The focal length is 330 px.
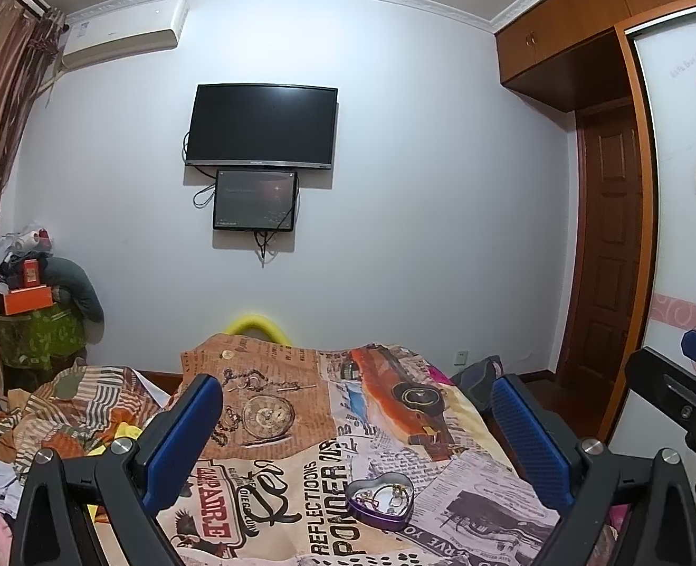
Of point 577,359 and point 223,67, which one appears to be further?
point 577,359

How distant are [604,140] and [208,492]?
2534 mm

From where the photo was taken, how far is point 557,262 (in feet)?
6.368

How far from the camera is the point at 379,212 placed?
164.3 centimetres

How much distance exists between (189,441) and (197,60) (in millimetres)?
1917

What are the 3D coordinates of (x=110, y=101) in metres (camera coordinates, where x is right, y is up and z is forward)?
(-1.347, 1.019, 1.238)

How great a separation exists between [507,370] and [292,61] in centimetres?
235.2

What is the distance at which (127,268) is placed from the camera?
1.422 meters

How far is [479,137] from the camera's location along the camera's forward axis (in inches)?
66.27

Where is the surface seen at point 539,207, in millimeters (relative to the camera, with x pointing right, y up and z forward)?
(1258, 504, 1840)

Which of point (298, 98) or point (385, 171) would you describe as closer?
point (298, 98)

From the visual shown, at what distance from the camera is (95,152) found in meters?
1.275

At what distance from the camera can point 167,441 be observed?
0.247 feet

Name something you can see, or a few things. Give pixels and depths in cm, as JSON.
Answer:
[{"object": "printed bedspread", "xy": [304, 473], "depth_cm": 46.0}, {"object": "TV", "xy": [262, 127], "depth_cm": 139.2}, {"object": "purple heart-shaped tin", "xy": [381, 502], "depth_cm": 38.0}]

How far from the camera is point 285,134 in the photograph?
142.2 centimetres

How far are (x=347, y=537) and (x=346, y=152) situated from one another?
158.5cm

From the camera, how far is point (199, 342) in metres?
1.566

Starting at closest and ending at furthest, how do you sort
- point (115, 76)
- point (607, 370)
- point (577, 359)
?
point (115, 76) → point (607, 370) → point (577, 359)
